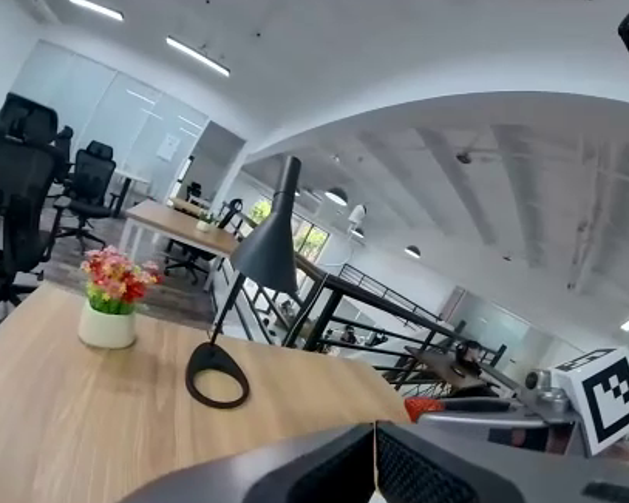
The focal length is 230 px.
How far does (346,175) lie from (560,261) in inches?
202.68

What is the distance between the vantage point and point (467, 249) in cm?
515.7

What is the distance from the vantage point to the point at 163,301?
2061 millimetres

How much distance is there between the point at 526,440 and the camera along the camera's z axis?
0.311ft

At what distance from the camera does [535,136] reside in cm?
181.3

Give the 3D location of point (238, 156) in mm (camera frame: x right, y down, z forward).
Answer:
(-1574, -1963, 4872)

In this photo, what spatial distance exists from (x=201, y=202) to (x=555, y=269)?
7.664 meters

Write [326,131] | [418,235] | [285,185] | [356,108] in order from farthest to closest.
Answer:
[418,235], [326,131], [356,108], [285,185]

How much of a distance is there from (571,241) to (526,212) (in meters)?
0.920

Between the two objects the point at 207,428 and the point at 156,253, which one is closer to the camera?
the point at 207,428

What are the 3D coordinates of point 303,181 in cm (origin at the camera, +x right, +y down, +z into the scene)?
(-33.6, -200.6, 683.2)

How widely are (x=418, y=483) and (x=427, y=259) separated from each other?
6.317 metres

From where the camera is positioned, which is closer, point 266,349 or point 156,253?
point 266,349

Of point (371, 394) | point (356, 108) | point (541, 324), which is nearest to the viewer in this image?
point (371, 394)

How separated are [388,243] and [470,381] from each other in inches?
195.50

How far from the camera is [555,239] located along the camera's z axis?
2.727 metres

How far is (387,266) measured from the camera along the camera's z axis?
20.255 ft

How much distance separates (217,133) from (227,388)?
5266 mm

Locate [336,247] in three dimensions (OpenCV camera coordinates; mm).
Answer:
(584, -114, 6479)

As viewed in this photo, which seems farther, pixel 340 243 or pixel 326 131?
pixel 340 243

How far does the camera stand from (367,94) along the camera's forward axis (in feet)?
6.158

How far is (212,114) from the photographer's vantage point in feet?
14.238

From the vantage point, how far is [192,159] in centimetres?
479.4
